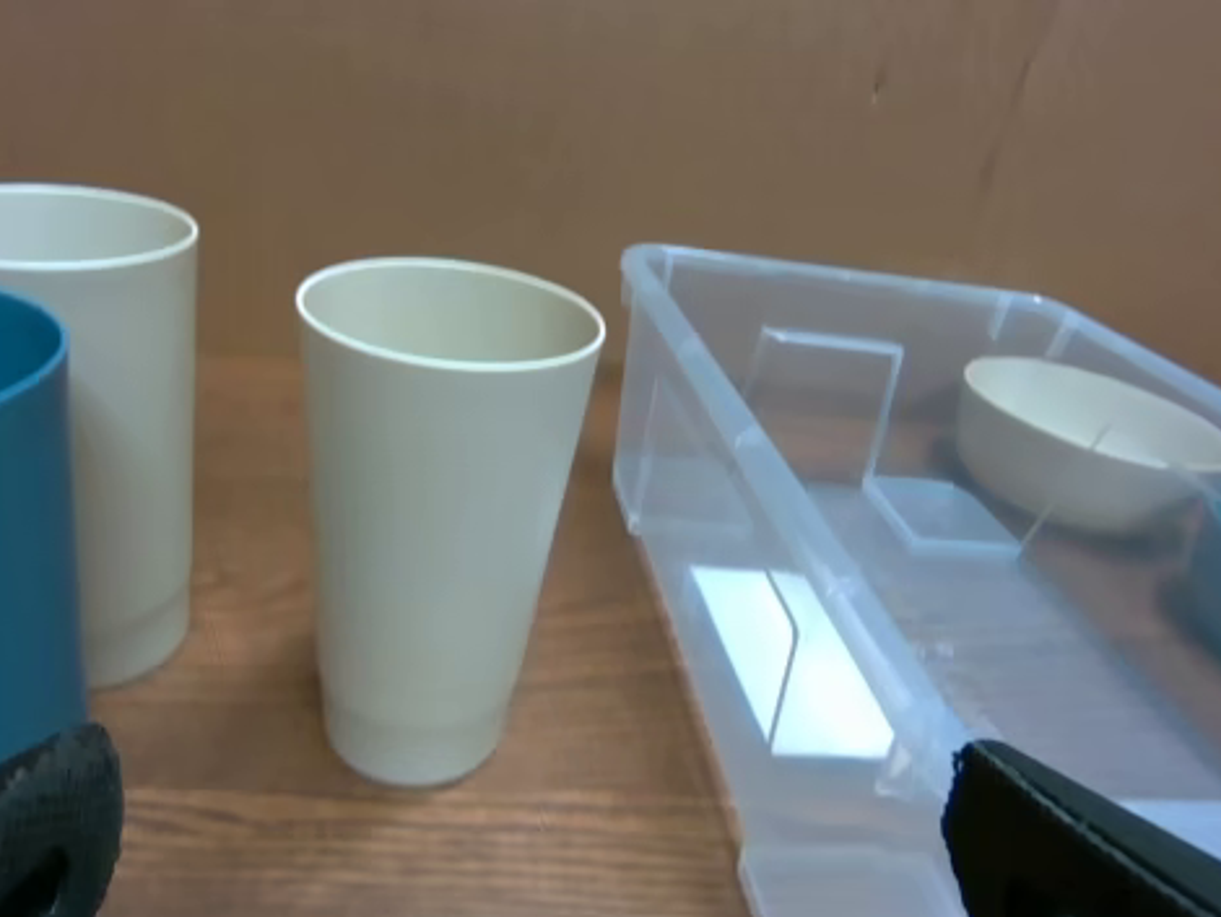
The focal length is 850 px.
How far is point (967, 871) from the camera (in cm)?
9.2
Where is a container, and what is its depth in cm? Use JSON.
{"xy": [1037, 648], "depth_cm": 42.2}
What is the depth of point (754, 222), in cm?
58.5
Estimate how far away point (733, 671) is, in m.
0.330
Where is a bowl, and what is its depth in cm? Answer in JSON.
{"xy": [1084, 450], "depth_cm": 43.6}
